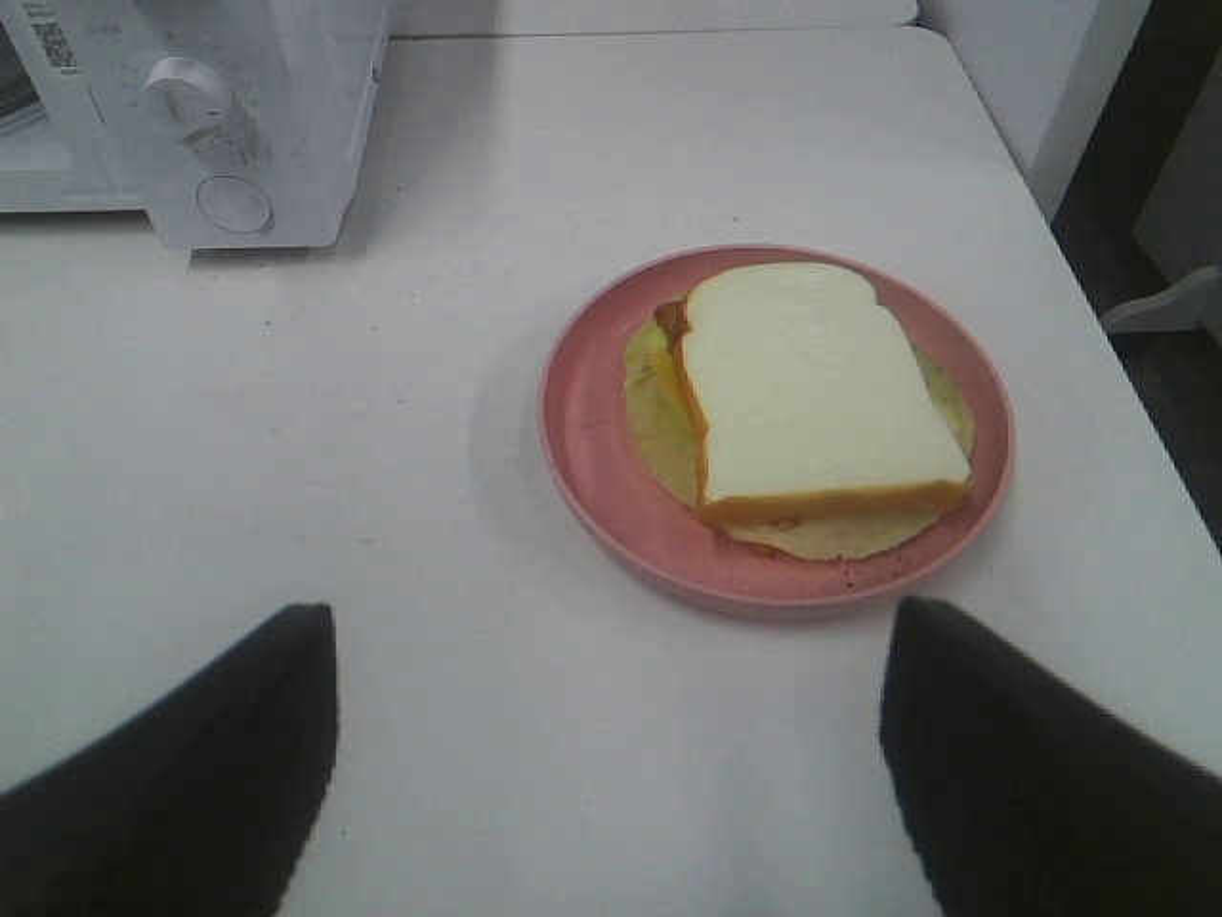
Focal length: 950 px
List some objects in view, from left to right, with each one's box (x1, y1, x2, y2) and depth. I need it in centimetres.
- silver microwave: [0, 0, 391, 248], 43.9 cm
- pink plate: [538, 245, 1014, 619], 43.8 cm
- sandwich: [626, 262, 970, 560], 39.6 cm

